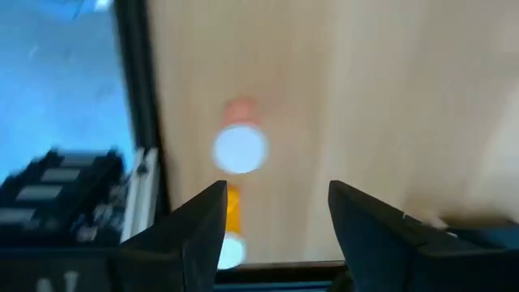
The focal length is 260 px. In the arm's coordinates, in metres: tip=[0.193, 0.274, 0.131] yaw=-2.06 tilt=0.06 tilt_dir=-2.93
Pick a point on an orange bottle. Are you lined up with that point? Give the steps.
Orange bottle: at (239, 146)
Where the gripper would land: (268, 121)
Offset right in the image ~ -0.019 m
Offset up in the image ~ 0.007 m, after correcting for the viewing angle (in raw pixels, the point is below the landing spot)
Image right, in the arm's axes = (cos(yaw), sin(yaw)) = (cos(-2.06), sin(-2.06)) = (-0.470, -0.883)
Image up, in the arm's axes = (-sin(yaw), cos(yaw)) = (0.883, -0.470)
Move = offset right * image right + offset up * image up = -0.019 * (-0.470, -0.883) + 0.007 * (0.883, -0.470) = (0.015, 0.013) m
Goal = tip + move = (0.193, 0.274) + (0.015, 0.013) = (0.208, 0.287) m
Length of the move = sqrt(0.015**2 + 0.013**2) = 0.01985 m
Lined up (within 0.02 m)? 0.01985 < 0.02, so yes
